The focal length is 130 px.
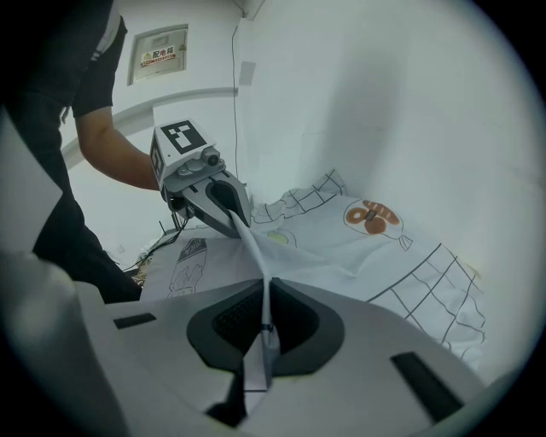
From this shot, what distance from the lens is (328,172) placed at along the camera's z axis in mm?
461

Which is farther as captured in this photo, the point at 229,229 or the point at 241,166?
the point at 241,166

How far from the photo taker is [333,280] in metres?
0.175

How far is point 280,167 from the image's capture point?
2.358 ft

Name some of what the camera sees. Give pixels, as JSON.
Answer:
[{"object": "tablecloth", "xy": [266, 300]}]

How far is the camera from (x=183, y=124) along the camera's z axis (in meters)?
0.145

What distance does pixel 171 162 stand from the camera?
12.6 centimetres

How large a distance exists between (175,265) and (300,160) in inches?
23.68

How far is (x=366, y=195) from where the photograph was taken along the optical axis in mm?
358

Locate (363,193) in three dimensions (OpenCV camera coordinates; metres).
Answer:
(0.289, -0.074, 0.364)

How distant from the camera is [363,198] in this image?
1.203 ft

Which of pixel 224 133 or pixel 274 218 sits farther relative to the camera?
pixel 224 133

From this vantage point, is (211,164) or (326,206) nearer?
(211,164)

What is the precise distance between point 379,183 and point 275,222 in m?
0.325

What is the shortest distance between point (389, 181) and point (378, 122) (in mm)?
168

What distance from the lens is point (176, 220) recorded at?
1013 mm

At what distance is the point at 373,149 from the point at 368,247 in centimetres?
28.2

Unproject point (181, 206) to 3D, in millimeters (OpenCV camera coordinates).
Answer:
(-150, -15, 182)
